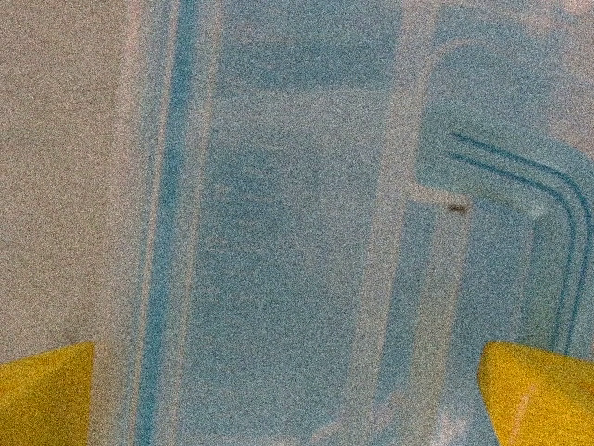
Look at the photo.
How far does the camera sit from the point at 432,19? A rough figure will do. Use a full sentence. Relative to the camera, the point at 432,19 sits at a depth of 190 mm.
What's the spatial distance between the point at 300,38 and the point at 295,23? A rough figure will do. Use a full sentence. The distance of the point at 300,38 from the point at 295,23 is about 8 mm.
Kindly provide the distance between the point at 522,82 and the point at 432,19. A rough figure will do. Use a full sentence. Measured point to point, the point at 522,82 and the point at 432,19 are 60 mm apart.
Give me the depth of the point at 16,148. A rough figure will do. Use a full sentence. From the lens, the point at 16,148 is about 176 mm away.
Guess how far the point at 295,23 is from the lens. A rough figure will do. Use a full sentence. Seen from the camera, the point at 295,23 lies at a depth of 182 mm.
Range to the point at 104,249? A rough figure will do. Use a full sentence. The depth of the point at 104,249 is 183 mm.
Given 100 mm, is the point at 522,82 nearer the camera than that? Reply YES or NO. NO
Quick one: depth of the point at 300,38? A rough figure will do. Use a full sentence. The distance from the camera to the point at 300,38 is 183 mm.
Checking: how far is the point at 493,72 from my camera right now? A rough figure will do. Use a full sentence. The estimated depth of the point at 493,72 from the camera is 194 mm.
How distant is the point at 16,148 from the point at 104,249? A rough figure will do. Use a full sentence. The point at 104,249 and the point at 16,148 are 64 mm apart.
